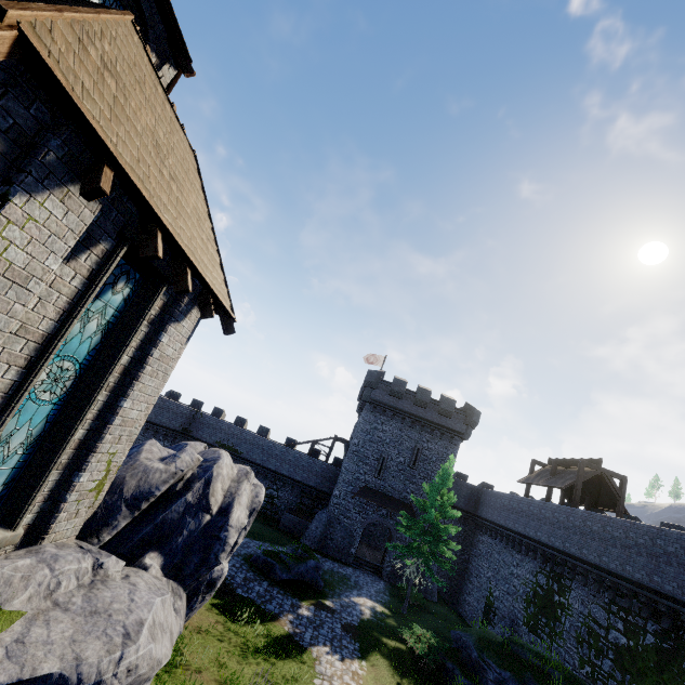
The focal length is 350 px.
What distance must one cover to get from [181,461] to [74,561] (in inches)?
137

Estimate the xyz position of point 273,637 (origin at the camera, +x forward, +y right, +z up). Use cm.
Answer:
(1458, -292, -1248)

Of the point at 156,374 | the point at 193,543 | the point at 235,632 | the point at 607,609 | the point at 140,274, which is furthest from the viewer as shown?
the point at 607,609

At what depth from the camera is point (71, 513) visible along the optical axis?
659cm

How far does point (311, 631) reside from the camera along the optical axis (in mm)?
16157

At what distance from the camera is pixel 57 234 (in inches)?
174

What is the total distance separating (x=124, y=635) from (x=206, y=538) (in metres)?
4.02

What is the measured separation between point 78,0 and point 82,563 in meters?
9.85

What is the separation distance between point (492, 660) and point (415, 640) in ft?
13.0

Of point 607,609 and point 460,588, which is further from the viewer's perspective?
point 460,588

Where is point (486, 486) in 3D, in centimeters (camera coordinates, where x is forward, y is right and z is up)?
(3881, 1615, -1619)

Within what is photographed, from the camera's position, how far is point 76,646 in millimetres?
4807

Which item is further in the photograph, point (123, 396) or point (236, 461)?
point (236, 461)

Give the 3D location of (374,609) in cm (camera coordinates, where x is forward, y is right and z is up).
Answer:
(2169, 203, -1679)

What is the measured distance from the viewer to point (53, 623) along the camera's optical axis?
197 inches

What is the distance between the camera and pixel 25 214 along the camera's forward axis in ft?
13.1

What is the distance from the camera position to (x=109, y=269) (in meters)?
5.52

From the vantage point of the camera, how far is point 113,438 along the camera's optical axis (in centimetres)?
697

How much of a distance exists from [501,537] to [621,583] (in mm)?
12845

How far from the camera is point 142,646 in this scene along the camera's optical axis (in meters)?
5.24

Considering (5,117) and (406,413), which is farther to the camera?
(406,413)

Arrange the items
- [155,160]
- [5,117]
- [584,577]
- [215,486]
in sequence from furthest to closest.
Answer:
[584,577], [215,486], [155,160], [5,117]

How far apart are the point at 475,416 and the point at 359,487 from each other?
13.1m
